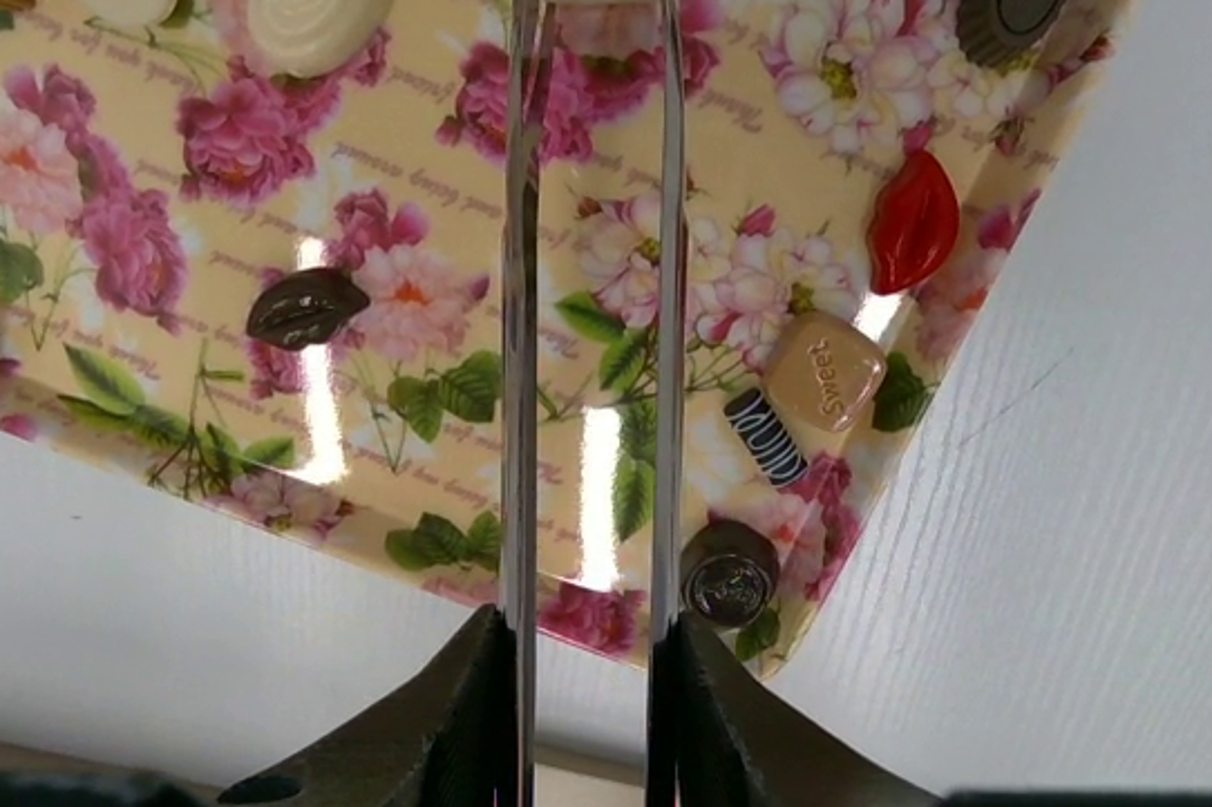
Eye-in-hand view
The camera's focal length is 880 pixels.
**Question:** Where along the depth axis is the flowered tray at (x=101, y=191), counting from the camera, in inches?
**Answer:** 8.8 inches.

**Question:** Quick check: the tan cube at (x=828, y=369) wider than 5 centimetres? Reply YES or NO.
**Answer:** NO.

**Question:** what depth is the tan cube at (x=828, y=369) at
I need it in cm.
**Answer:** 21.4 centimetres.

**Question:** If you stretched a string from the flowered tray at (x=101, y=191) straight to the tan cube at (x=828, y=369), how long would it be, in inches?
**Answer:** 7.5 inches.

